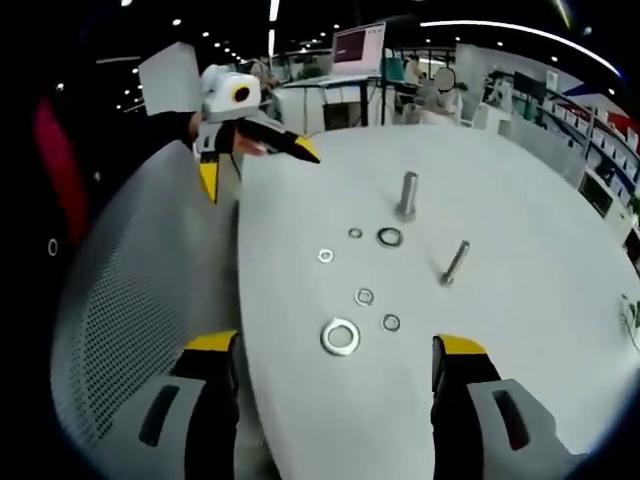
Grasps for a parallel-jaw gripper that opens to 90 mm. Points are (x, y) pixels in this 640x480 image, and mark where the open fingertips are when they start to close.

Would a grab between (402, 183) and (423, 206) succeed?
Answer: Yes

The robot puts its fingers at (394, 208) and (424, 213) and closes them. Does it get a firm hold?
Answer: No

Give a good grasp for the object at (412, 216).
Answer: [[387, 198], [427, 192]]

